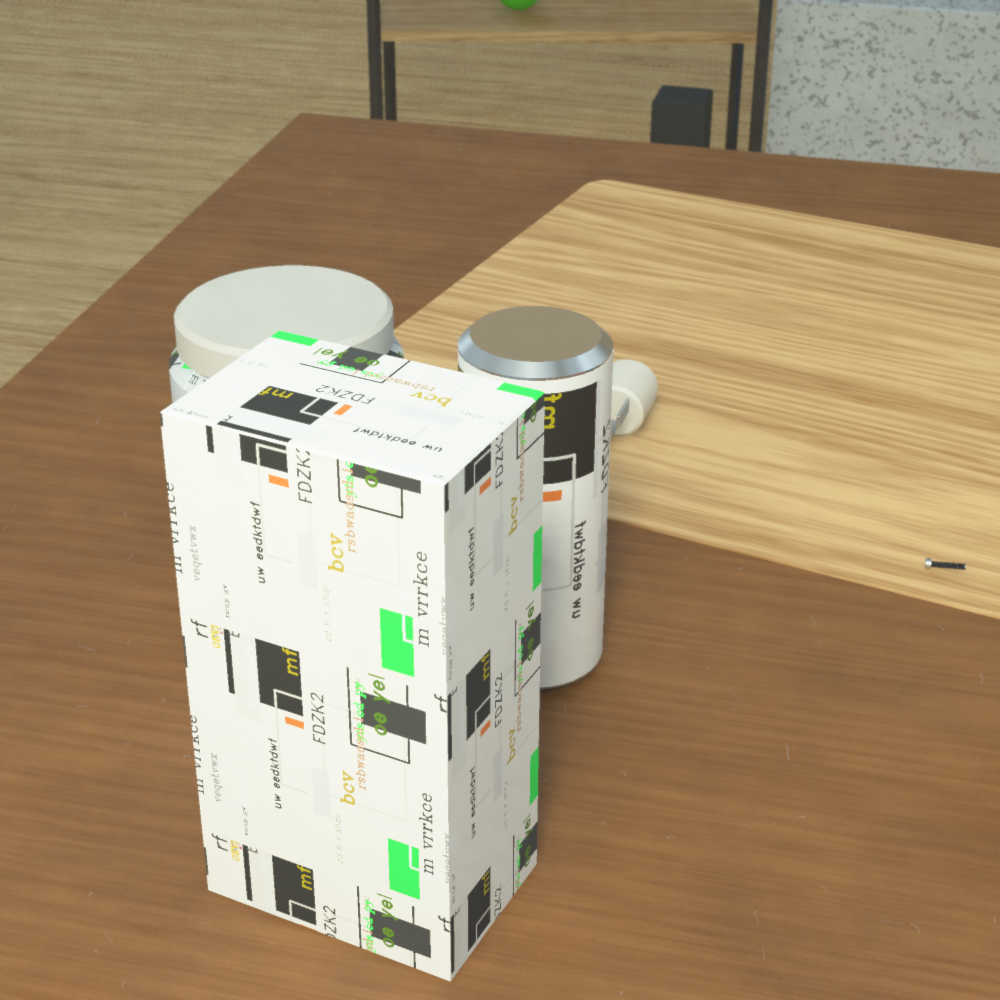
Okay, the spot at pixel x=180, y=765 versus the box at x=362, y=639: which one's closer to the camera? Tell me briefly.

The box at x=362, y=639 is nearer.

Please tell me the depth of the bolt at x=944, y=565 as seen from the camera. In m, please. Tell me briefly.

The bolt at x=944, y=565 sits about 0.742 m away.

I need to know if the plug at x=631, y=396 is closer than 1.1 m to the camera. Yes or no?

Yes.

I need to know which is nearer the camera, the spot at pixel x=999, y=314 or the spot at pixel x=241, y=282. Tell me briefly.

The spot at pixel x=241, y=282, by the look of it.

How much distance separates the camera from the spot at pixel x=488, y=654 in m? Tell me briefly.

Close to 0.513 m.

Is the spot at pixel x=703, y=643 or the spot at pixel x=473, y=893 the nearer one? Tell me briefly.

The spot at pixel x=473, y=893 is nearer.

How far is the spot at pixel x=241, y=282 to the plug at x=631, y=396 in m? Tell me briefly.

Somewhere around 0.227 m.

